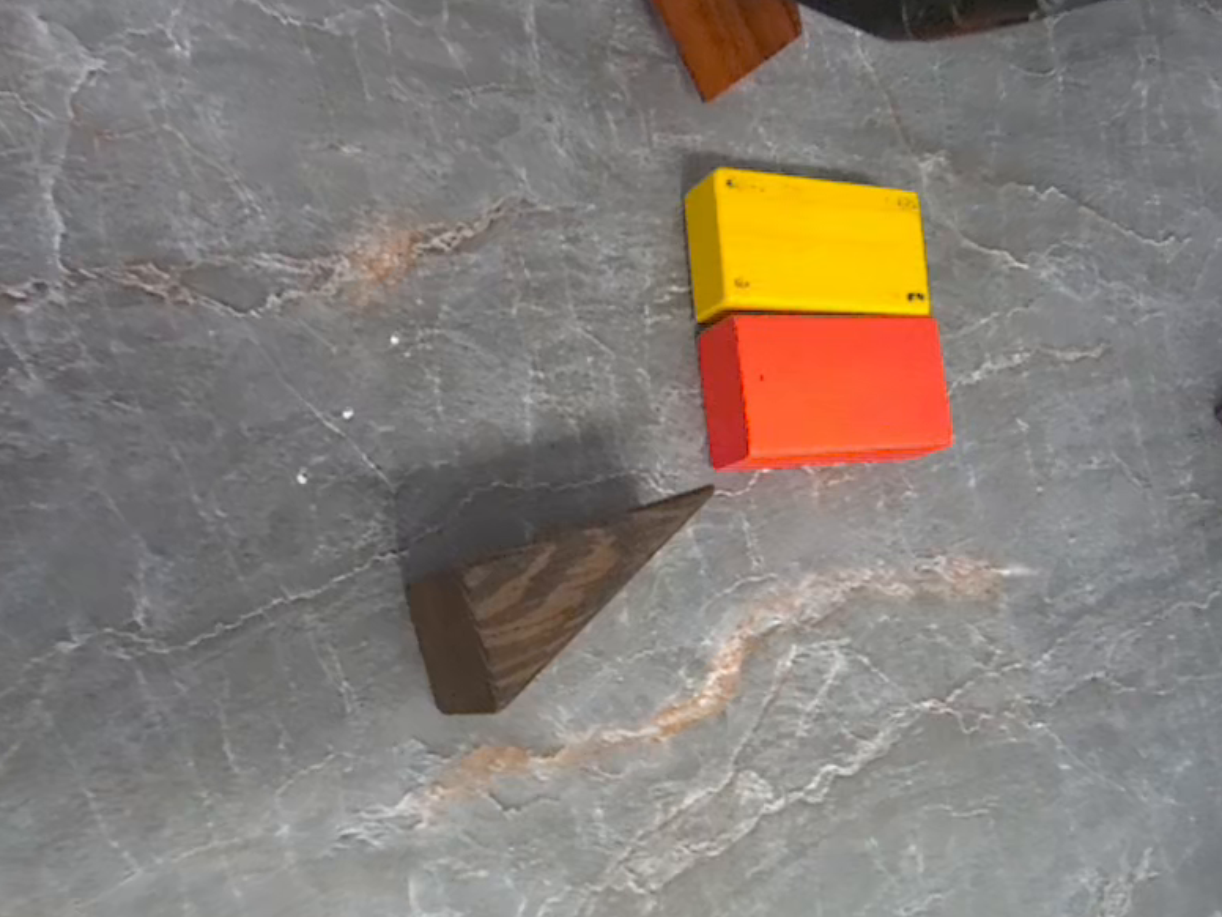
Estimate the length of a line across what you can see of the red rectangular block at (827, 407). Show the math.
True size ≈ 3.2 cm
Edges: (821, 315), (831, 463)
Size in pixels = √((831 - 821)² + (463 - 315)²) = 148 px
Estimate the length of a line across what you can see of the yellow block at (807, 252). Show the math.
True size ≈ 2.9 cm
Edges: (805, 178), (809, 312)
Size in pixels = √((809 - 805)² + (312 - 178)²) = 134 px
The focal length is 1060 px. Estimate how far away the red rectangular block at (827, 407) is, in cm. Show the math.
Distance = focal length × true size / size in pixels = 1060 × 3.2 / 148 = 22.9 cm
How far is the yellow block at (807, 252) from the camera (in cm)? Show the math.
Distance = focal length × true size / size in pixels = 1060 × 2.9 / 134 = 22.9 cm
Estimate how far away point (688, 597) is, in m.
0.239
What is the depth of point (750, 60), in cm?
23.9
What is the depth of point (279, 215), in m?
0.210
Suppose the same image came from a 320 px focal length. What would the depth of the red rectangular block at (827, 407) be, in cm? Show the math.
Distance = focal length × true size / size in pixels = 320 × 3.2 / 148 = 6.9 cm
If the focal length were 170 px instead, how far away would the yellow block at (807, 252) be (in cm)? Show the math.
Distance = focal length × true size / size in pixels = 170 × 2.9 / 134 = 3.7 cm
